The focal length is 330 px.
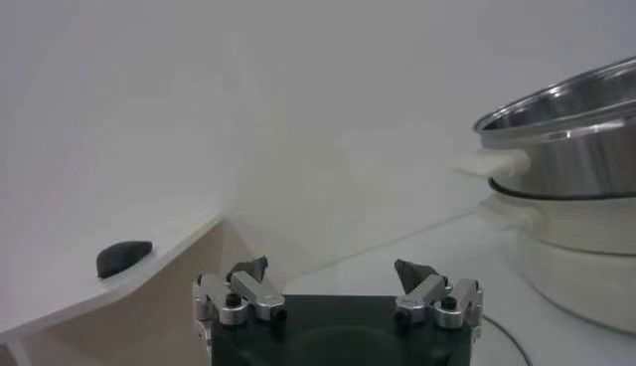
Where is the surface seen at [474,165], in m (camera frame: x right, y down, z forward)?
(0.163, -0.020, 0.343)

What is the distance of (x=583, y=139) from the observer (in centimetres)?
25.7

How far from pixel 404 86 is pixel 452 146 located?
159 mm

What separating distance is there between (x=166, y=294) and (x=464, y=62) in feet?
2.73

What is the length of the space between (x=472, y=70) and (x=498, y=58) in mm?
52

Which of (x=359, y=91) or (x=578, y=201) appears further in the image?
(x=359, y=91)

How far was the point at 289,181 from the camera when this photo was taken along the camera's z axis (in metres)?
0.71

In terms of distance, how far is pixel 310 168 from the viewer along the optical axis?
699mm

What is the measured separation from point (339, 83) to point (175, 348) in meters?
0.74

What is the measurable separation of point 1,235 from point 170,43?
0.63 m

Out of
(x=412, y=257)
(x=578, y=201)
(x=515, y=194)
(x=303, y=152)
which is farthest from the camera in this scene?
(x=303, y=152)

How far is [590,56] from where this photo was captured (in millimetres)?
620

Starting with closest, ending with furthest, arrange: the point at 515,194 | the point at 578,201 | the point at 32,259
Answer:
the point at 578,201 < the point at 515,194 < the point at 32,259

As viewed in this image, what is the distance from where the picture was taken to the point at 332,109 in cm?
66.8

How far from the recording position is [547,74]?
24.91 inches

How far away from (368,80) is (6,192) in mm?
856

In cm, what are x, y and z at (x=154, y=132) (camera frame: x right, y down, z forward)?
(-35.4, -11.0, 69.7)

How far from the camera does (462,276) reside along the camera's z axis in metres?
0.50

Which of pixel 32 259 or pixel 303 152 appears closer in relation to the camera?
pixel 303 152

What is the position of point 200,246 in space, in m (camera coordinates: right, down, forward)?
(-0.274, 0.141, 0.748)

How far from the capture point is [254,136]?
27.12 inches

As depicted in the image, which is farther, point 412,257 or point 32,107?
point 32,107

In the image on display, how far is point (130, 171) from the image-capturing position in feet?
2.37
